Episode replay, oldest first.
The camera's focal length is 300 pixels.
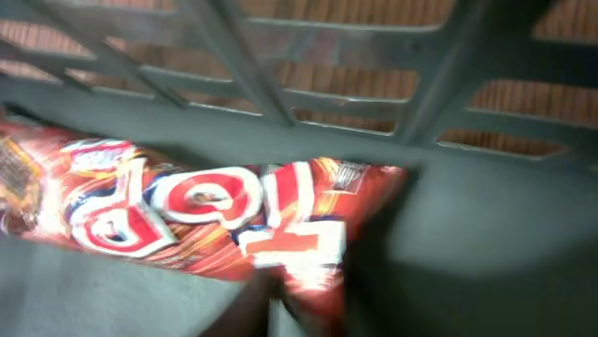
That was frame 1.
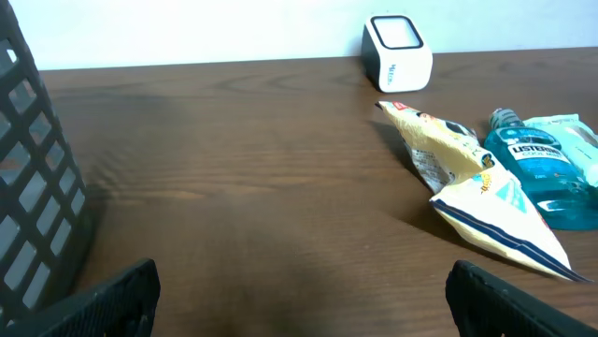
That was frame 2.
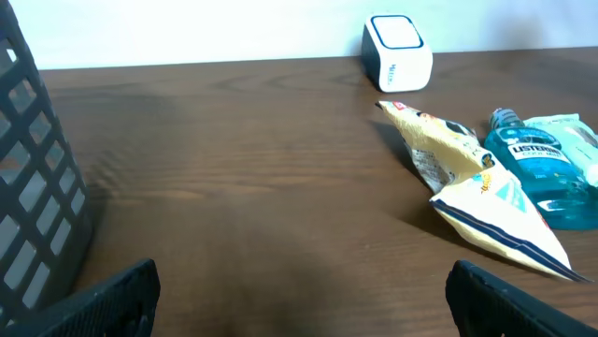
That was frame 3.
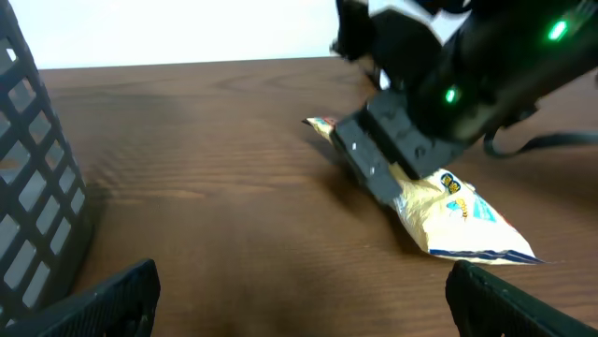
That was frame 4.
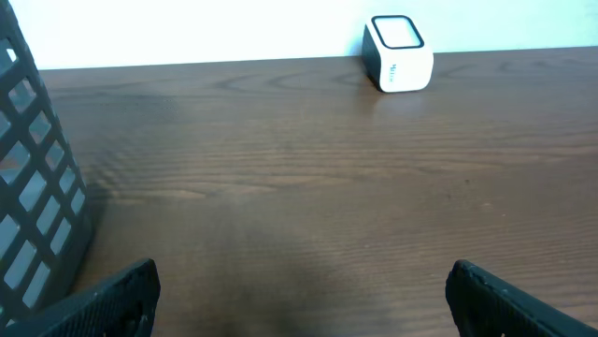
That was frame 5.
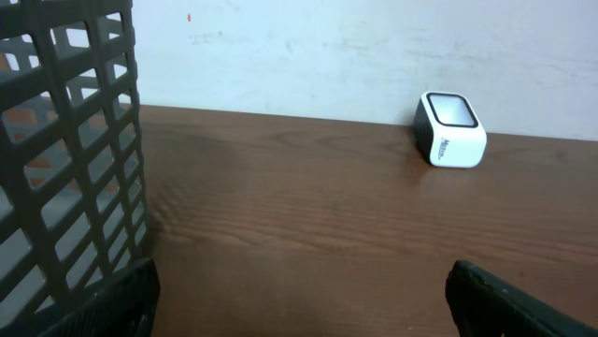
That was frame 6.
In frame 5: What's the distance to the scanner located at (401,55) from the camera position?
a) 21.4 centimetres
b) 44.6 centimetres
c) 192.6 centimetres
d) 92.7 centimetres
b
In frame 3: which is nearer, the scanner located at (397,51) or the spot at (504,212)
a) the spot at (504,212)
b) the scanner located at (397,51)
a
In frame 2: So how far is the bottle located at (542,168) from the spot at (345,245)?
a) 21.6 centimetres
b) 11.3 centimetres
a
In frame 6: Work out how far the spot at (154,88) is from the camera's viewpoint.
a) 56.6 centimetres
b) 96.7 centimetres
a
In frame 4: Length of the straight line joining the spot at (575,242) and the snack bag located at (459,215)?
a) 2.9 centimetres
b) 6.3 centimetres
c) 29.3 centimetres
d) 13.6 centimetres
d
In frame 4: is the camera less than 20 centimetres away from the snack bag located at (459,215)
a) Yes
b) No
b
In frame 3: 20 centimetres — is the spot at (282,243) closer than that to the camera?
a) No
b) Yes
a
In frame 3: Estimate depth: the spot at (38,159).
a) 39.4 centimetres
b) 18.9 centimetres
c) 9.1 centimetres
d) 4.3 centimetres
b
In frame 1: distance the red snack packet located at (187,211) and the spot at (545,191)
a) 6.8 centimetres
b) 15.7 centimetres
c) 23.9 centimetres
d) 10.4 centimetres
d
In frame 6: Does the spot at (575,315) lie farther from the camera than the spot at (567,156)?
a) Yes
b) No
b
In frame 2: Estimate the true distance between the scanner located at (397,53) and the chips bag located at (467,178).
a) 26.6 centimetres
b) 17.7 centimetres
a
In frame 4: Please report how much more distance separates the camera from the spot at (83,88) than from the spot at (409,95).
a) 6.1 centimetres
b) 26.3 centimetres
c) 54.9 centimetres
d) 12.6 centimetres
b
